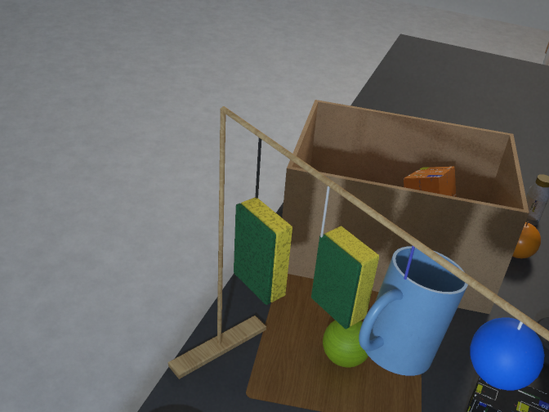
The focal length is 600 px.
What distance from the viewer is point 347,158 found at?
1206mm

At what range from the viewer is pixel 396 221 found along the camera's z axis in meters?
0.96

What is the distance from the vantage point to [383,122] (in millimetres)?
1143

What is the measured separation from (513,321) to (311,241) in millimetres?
574

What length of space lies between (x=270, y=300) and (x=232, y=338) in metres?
0.25

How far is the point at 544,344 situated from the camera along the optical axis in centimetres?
93.2

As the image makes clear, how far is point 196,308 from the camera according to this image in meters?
2.10

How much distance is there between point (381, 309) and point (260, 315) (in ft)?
1.59

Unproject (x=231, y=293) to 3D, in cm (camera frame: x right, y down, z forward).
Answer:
(-7.3, 14.9, 103.1)

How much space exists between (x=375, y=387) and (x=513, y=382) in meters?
0.46

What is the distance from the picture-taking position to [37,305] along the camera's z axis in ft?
6.79

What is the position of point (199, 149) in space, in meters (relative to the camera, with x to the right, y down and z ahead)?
(-0.363, -0.277, 2.955)

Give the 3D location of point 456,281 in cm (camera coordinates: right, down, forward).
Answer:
(17.8, 7.4, 58.0)

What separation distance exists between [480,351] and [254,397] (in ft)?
1.55

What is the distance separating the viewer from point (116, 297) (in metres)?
2.12

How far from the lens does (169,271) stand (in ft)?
7.35

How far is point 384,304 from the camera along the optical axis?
53.3 cm
